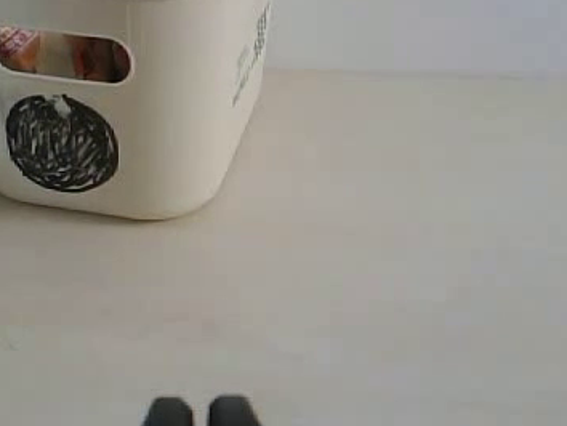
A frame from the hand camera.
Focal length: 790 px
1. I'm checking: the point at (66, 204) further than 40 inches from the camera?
no
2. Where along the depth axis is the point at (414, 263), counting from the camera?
17.9 inches
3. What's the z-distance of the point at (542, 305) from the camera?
17.0 inches
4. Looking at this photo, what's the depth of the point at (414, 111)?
24.4 inches
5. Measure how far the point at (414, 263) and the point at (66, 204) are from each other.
8.1 inches
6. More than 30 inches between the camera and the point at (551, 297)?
no
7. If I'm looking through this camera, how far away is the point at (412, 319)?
16.2 inches
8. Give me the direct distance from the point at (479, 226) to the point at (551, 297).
2.7 inches
